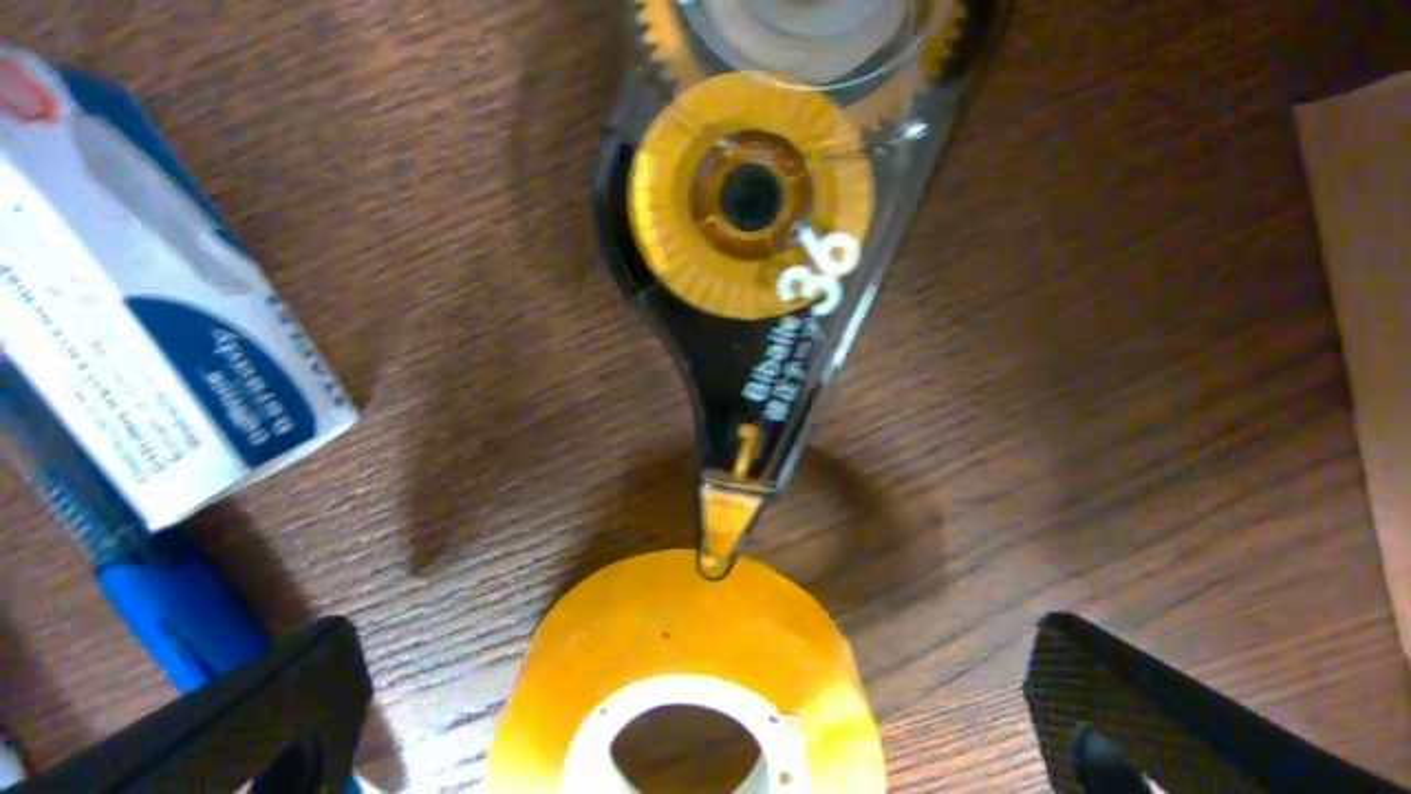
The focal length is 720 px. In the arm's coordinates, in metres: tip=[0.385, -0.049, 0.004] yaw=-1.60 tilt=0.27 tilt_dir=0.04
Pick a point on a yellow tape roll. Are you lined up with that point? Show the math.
Yellow tape roll: at (684, 662)
Spot straight below the gripper: (698, 652)
Error right in the picture ≈ -0.002 m
Error up in the picture ≈ 0.001 m
Picture right, in the arm's axes = (cos(yaw), sin(yaw)) = (cos(-1.60), sin(-1.60)) = (-0.029, -1.000)
Picture up, in the arm's axes = (-sin(yaw), cos(yaw)) = (1.000, -0.029)
Move = error right × picture right + error up × picture up = -0.002 × (-0.029, -1.000) + 0.001 × (1.000, -0.029) = (0.001, 0.002) m
Goal = tip + move = (0.385, -0.049) + (0.001, 0.002) = (0.386, -0.047) m
Length of the move = √(0.001² + 0.002²) = 0.002 m
Lined up (within 0.02 m)? 0.002 < 0.02, so yes
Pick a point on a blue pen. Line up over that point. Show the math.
Blue pen: at (155, 605)
Spot straight below the gripper: (698, 652)
Error right in the picture ≈ -0.075 m
Error up in the picture ≈ 0.004 m
Picture right, in the arm's axes = (cos(yaw), sin(yaw)) = (cos(-1.60), sin(-1.60)) = (-0.029, -1.000)
Picture up, in the arm's axes = (-sin(yaw), cos(yaw)) = (1.000, -0.029)
Move = error right × picture right + error up × picture up = -0.075 × (-0.029, -1.000) + 0.004 × (1.000, -0.029) = (0.006, 0.075) m
Goal = tip + move = (0.385, -0.049) + (0.006, 0.075) = (0.391, 0.026) m
Length of the move = √(0.006² + 0.075²) = 0.075 m
Lined up before moving (within 0.02 m)? 0.075 ≥ 0.02, so no
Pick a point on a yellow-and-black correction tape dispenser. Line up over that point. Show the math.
Yellow-and-black correction tape dispenser: at (761, 221)
Spot straight below the gripper: (698, 652)
Error right in the picture ≈ 0.006 m
Error up in the picture ≈ 0.055 m
Picture right, in the arm's axes = (cos(yaw), sin(yaw)) = (cos(-1.60), sin(-1.60)) = (-0.029, -1.000)
Picture up, in the arm's axes = (-sin(yaw), cos(yaw)) = (1.000, -0.029)
Move = error right × picture right + error up × picture up = 0.006 × (-0.029, -1.000) + 0.055 × (1.000, -0.029) = (0.055, -0.008) m
Goal = tip + move = (0.385, -0.049) + (0.055, -0.008) = (0.440, -0.057) m
Length of the move = √(0.055² + (-0.008)²) = 0.056 m
Lined up before moving (within 0.02 m)? 0.056 ≥ 0.02, so no
